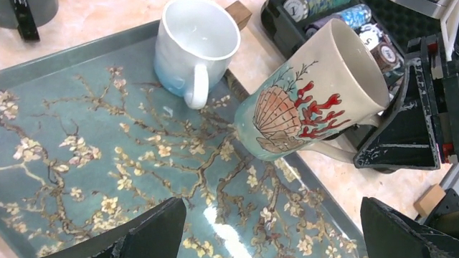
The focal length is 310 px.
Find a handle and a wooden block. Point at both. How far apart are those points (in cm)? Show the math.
Handle: at (196, 95), depth ~ 32.4 cm
Wooden block: at (426, 204), depth ~ 53.0 cm
Difference in the image plane ~ 37.2 cm
Depth difference = 53.0 - 32.4 = 20.6 cm
Total distance = sqrt(difference in the image plane**2 + depth difference**2) = sqrt(37.2**2 + 20.6**2) = 42.5 cm
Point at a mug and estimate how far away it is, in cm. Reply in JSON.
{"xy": [198, 36], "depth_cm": 39.4}
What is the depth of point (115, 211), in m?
0.318
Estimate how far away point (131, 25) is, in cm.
40.9
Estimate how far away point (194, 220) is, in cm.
35.0
